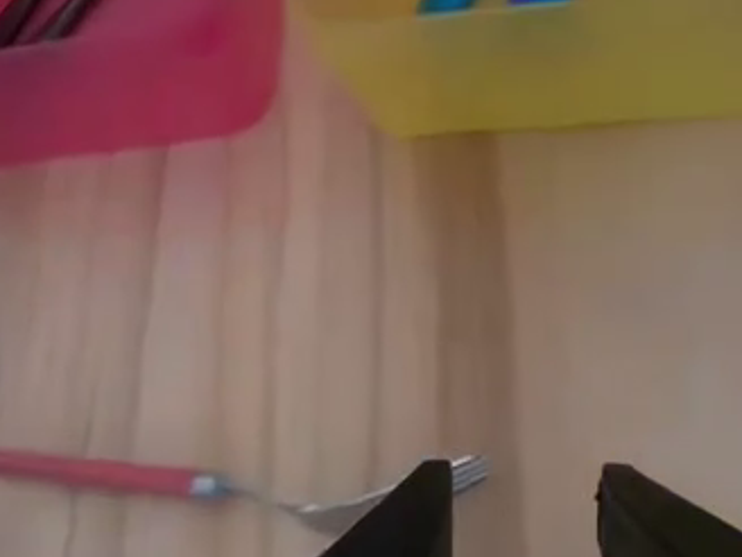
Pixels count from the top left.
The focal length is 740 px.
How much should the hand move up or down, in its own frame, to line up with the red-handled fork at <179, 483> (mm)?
Down by 65 mm
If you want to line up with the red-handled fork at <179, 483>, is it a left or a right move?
Left
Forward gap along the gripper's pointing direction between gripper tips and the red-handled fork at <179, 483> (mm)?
126 mm
